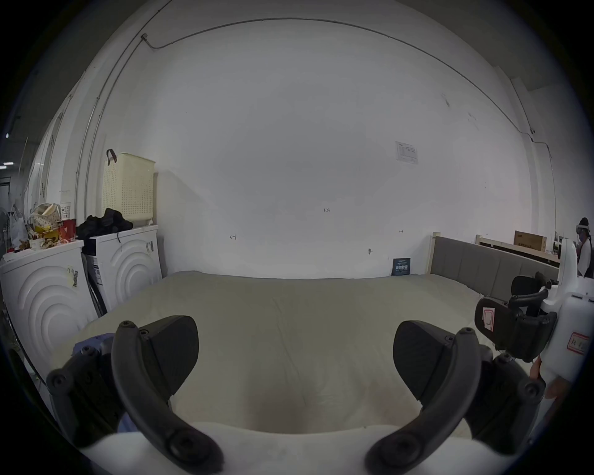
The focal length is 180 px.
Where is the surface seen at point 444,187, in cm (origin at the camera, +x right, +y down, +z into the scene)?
(130.1, -44.7, 115.5)

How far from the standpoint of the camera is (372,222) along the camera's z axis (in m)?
1.182

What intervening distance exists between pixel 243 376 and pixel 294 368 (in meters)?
0.146

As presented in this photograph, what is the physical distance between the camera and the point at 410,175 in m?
1.139

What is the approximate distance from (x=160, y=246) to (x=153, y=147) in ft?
2.808

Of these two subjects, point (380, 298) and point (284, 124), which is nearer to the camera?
point (380, 298)

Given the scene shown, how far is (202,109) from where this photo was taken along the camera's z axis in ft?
3.316

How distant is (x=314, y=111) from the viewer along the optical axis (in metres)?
1.056

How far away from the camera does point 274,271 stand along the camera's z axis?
3.948 ft

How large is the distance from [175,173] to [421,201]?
1.955 metres

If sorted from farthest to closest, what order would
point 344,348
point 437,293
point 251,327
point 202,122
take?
point 202,122, point 437,293, point 251,327, point 344,348

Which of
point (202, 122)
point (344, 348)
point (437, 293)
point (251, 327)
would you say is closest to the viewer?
point (344, 348)

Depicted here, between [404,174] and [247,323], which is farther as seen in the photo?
[404,174]

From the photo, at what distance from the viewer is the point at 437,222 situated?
119.1 centimetres

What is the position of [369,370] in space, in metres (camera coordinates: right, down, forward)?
(0.209, 0.382, 0.383)

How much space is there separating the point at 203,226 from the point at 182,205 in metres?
0.246

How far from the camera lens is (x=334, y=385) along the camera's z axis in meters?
0.347

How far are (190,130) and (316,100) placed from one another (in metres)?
0.997

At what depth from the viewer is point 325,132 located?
1.083 meters

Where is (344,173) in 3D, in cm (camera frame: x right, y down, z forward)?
(32.6, -44.6, 112.9)

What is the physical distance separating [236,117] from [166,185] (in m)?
0.748

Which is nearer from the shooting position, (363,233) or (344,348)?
(344,348)

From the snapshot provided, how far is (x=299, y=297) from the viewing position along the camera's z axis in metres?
0.872
